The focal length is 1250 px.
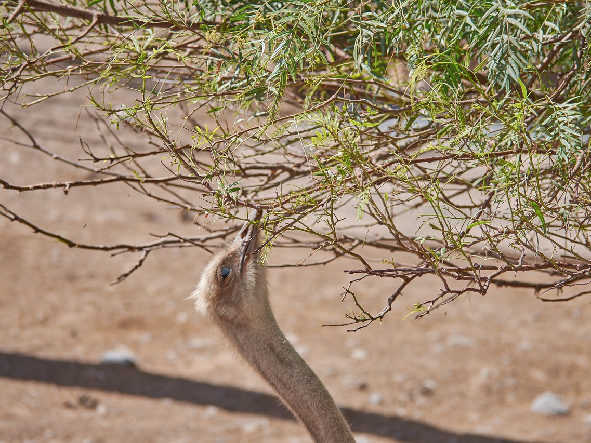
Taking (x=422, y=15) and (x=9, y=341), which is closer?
(x=422, y=15)

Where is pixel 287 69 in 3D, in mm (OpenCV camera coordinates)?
(-18, -348, 2854)

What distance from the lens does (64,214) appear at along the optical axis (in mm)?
12938

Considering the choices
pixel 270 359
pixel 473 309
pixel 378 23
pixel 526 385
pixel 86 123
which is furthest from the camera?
pixel 86 123

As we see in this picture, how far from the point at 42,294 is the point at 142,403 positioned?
266cm

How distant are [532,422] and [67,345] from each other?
11.5ft

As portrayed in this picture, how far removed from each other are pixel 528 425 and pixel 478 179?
4.55 m

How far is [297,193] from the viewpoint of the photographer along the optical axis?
2840 mm

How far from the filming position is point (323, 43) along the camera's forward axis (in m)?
2.87

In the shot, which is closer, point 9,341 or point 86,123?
point 9,341

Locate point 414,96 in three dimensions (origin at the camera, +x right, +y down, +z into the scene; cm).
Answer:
(31, -33, 329)

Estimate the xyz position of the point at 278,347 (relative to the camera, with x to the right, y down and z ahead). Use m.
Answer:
(-0.06, 0.42, 4.18)

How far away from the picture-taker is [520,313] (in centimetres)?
1005

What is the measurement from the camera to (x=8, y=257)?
11.4m

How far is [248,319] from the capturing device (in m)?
4.11

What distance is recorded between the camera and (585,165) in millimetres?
2882

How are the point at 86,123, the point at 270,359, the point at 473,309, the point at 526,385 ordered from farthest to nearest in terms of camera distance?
1. the point at 86,123
2. the point at 473,309
3. the point at 526,385
4. the point at 270,359

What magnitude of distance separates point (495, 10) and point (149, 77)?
832 mm

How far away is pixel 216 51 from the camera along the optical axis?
2993 millimetres

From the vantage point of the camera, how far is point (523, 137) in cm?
257

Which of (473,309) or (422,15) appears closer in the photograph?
(422,15)

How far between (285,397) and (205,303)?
1.37 feet

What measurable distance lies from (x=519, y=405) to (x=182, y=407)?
2180 mm
